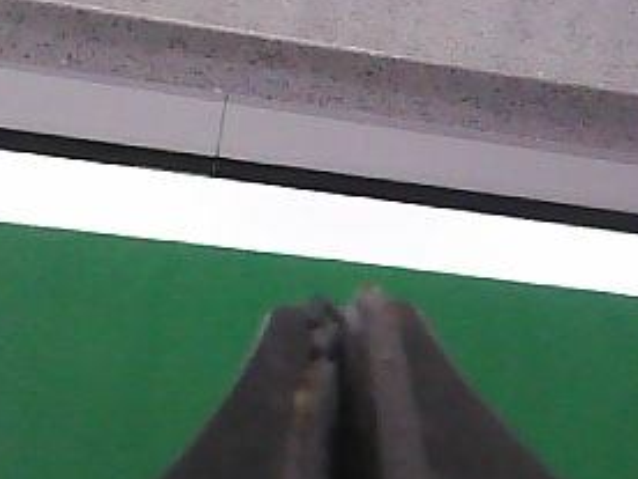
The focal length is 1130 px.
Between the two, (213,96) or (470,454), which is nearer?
(470,454)

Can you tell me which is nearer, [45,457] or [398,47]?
[45,457]

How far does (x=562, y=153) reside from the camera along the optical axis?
65.7cm

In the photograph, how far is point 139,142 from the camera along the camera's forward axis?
657mm

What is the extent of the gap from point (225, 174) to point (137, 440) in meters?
0.297

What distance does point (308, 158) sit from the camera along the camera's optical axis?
0.664 meters

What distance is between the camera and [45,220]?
23.53 inches

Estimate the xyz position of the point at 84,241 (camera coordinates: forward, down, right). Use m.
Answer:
(0.473, 0.001, -0.097)

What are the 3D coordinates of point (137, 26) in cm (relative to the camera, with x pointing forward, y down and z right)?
(60.2, -11.4, -9.8)

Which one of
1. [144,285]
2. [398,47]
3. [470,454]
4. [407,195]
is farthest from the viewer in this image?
[407,195]

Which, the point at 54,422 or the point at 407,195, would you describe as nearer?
the point at 54,422

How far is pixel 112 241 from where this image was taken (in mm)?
476

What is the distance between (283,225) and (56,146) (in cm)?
14.1

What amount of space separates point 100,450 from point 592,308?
222 mm

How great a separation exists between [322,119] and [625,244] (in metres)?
0.196

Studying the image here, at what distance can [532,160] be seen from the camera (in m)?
0.664

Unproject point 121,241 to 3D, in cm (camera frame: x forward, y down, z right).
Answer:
(47.7, 0.1, -8.2)

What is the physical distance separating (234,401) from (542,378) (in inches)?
14.47

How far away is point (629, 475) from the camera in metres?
0.416

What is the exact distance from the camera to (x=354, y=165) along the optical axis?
0.667 m

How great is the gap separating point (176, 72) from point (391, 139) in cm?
13.1

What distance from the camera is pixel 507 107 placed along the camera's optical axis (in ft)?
2.077

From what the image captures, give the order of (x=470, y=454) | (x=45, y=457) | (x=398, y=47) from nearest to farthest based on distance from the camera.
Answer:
(x=470, y=454) < (x=45, y=457) < (x=398, y=47)
